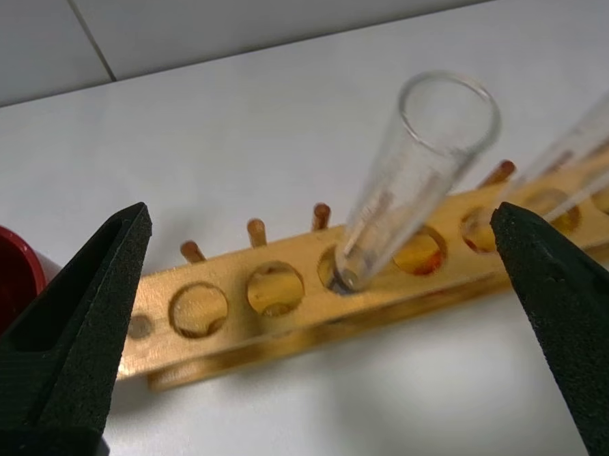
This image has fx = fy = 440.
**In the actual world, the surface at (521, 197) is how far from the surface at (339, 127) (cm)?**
14.8 cm

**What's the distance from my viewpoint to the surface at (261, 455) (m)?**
0.228 m

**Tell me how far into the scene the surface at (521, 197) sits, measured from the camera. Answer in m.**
0.187 m

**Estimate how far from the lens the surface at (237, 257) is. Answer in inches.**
6.8 in

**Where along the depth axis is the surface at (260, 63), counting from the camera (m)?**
0.328 m

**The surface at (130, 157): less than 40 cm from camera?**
yes

